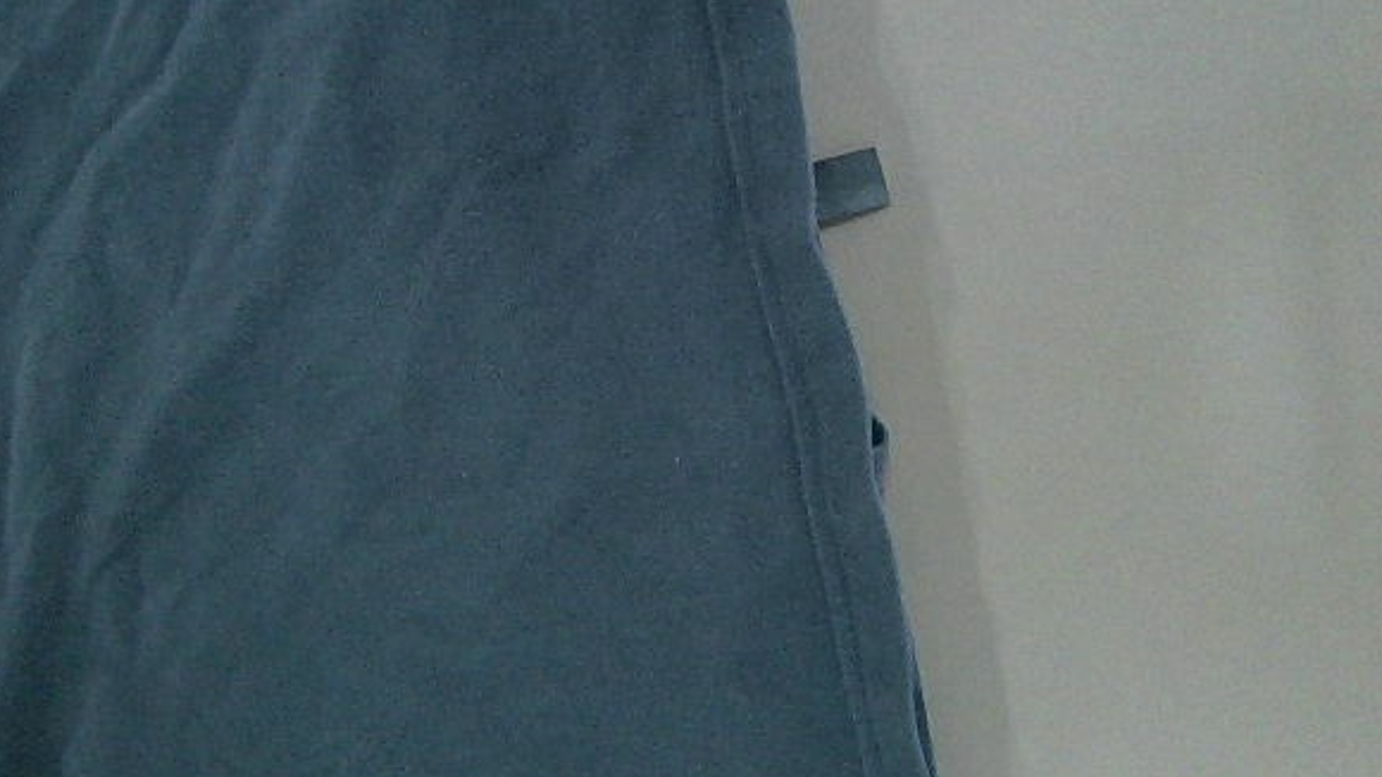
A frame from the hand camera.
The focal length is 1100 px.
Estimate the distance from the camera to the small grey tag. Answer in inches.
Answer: 11.7
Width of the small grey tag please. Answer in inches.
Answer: 0.7
